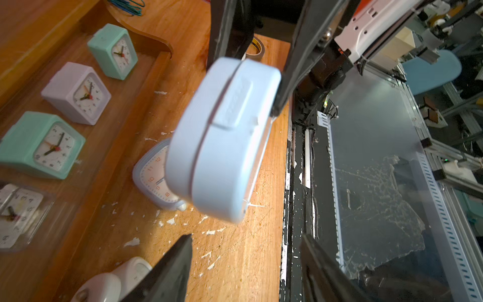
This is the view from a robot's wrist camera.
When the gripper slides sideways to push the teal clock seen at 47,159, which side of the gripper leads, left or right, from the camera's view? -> left
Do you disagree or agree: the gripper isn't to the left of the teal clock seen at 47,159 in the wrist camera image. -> agree
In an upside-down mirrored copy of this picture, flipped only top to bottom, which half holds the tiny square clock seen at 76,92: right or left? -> left
